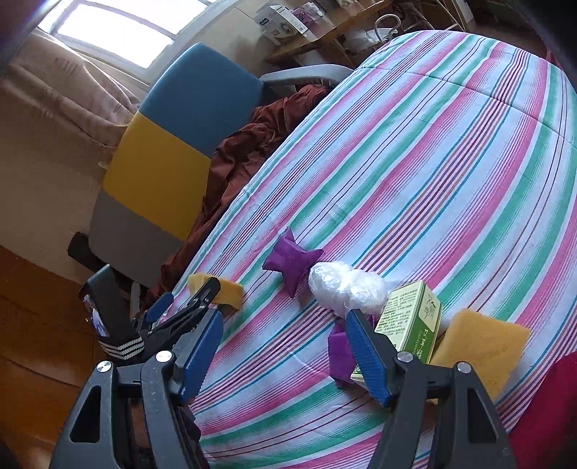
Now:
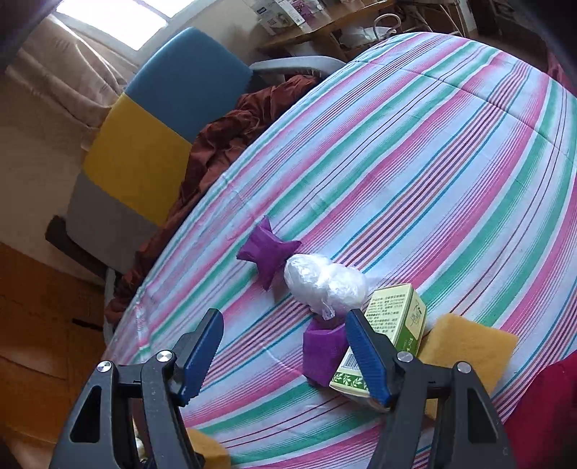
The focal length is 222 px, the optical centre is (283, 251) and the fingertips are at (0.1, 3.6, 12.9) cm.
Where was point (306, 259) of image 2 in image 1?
[328, 267]
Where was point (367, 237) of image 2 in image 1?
[385, 242]
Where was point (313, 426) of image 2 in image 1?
[338, 426]
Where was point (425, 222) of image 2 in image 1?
[439, 224]
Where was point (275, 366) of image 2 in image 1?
[302, 370]
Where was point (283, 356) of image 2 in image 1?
[309, 359]
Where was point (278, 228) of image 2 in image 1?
[301, 238]
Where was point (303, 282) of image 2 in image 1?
[326, 288]
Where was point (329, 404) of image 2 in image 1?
[353, 403]
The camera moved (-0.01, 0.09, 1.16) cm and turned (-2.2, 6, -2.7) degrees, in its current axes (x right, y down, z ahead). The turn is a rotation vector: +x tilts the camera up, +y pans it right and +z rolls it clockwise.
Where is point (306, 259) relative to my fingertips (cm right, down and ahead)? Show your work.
Same point in image 1: (328, 267)
Lens distortion: small
With the camera's turn undone = (328, 267) rotated by (2.2, -6, 2.7) degrees = (304, 260)
Shift in x = 304 − 306 = -2 px, too small to triangulate
Depth ≈ 16.6 cm
Right of the camera = (x − centre x) × depth / focal length = (306 − 283) × 16.6 / 222 = 1.7 cm
Down from the camera = (y − centre y) × depth / focal length = (259 − 251) × 16.6 / 222 = 0.6 cm
From the fingertips = (right, down, depth) − fingertips = (1.7, 0.6, 16.6) − (0.1, 3.6, 12.9) = (1.6, -3.0, 3.7) cm
Between the fingers? no
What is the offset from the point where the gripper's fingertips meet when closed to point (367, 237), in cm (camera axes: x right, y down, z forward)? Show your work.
Same point in image 1: (385, 242)
Lens distortion: small
With the camera's turn undone = (385, 242) rotated by (2.2, -6, 2.7) degrees = (359, 238)
Shift in x = 359 − 367 = -8 px, too small to triangulate
Depth ≈ 17.8 cm
Right of the camera ≈ 7.1 cm
Down from the camera ≈ -1.2 cm
From the fingertips = (right, down, depth) − fingertips = (7.1, -1.2, 17.8) − (0.1, 3.6, 12.9) = (7.0, -4.8, 4.9) cm
Between the fingers? no
